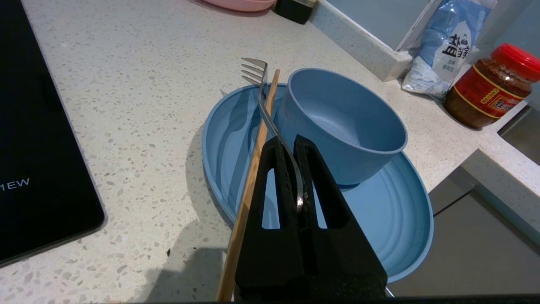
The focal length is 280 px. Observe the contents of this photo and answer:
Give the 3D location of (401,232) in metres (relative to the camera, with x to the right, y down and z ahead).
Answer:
(0.108, 0.063, 0.223)

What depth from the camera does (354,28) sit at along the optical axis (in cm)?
44.1

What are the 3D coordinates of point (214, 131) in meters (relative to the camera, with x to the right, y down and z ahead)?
(-0.044, -0.020, 0.226)

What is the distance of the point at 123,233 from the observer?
17.3 centimetres

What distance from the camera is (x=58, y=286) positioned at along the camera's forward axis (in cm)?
14.5

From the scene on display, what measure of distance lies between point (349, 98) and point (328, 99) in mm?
22

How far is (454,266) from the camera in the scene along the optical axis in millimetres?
506

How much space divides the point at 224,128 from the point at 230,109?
20 millimetres

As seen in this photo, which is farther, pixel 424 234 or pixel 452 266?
pixel 452 266

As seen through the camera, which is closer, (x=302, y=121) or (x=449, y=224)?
(x=302, y=121)

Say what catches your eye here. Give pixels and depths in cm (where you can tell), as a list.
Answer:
- blue-and-white bag (447,46): 40.6 cm
- silver metal fork (262,90)
- bench (126,84)
- speckled countertop (126,105)
- pink plate (244,4)
- black cooktop (38,139)

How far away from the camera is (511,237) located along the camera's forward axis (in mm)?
424

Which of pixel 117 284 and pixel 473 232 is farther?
pixel 473 232

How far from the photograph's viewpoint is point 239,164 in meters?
0.23

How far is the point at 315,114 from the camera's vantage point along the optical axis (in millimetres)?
303

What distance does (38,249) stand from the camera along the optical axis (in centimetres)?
15.2

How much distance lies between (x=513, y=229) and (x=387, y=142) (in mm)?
333

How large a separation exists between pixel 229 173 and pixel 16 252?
131mm
